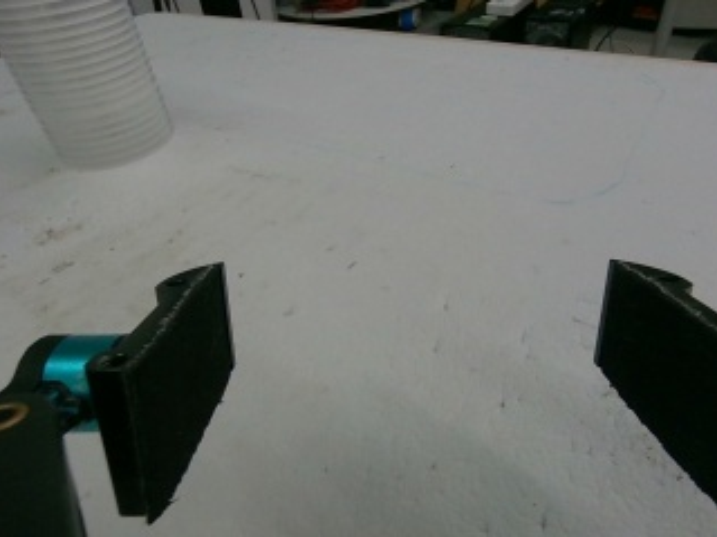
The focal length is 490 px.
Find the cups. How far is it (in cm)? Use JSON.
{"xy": [84, 86], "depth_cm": 25.4}
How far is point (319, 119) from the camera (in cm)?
30.5
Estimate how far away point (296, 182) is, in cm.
24.8
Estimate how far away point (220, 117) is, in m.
0.321
